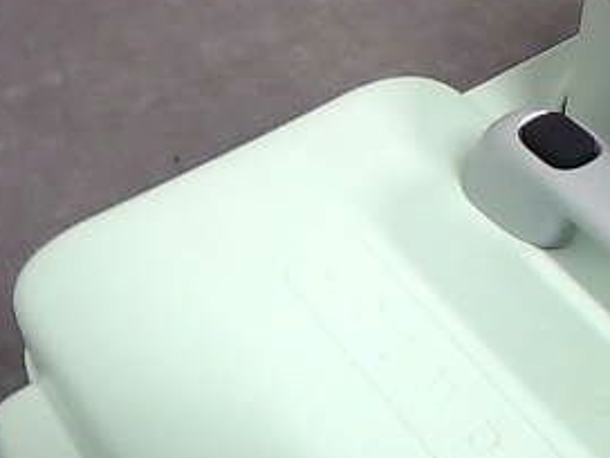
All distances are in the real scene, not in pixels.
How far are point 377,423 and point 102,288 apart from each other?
0.091 m

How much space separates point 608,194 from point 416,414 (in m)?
0.077

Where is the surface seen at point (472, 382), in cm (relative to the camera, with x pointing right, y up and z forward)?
(4.5, -4.1, 27.0)

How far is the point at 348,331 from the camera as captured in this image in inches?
11.17

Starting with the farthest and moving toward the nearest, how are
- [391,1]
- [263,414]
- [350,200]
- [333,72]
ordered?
1. [391,1]
2. [333,72]
3. [350,200]
4. [263,414]

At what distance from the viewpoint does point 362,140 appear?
332 mm

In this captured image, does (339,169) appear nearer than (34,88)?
Yes

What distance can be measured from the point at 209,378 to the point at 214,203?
63 millimetres

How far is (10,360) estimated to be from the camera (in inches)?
15.35

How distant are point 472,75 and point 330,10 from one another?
8.3 cm

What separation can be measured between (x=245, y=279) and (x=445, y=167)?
7.5cm

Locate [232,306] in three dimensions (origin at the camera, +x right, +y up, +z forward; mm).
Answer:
(-21, -22, 291)

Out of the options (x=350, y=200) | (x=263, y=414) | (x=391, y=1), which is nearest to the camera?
(x=263, y=414)

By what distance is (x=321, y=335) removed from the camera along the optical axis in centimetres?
28.3

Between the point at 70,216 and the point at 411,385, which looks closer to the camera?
the point at 411,385

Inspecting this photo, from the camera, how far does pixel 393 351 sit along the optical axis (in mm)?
278

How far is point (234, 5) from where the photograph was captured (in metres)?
0.522

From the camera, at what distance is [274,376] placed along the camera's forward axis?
0.275 m

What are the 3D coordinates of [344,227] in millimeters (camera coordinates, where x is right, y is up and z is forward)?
(12, 0, 308)

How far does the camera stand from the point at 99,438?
0.271 metres

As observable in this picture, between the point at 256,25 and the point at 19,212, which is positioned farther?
the point at 256,25

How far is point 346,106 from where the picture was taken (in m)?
0.343

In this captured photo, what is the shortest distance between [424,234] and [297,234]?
3.9 centimetres
